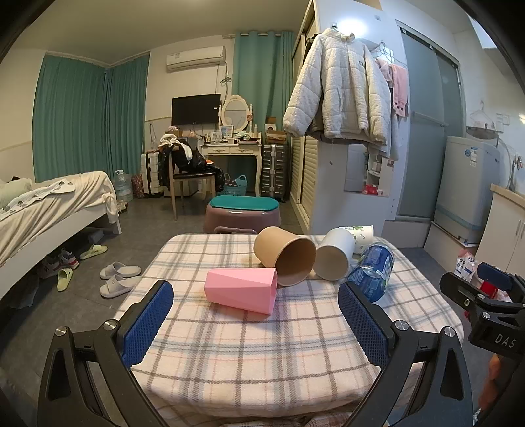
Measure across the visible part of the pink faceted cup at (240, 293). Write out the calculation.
Physical size ≈ 5.7 cm
Edges: (240, 268), (240, 309)
Size in pixels = 309 − 268 = 41 px
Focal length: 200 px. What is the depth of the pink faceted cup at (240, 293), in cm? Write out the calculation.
Distance = focal length × physical size ÷ size in pixels = 200 × 5.7 ÷ 41 = 27.8 cm
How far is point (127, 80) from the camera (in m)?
2.233
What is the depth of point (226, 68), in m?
2.194
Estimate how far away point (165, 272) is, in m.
0.348
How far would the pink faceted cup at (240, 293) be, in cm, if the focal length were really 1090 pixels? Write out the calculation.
Distance = focal length × physical size ÷ size in pixels = 1090 × 5.7 ÷ 41 = 151.5 cm
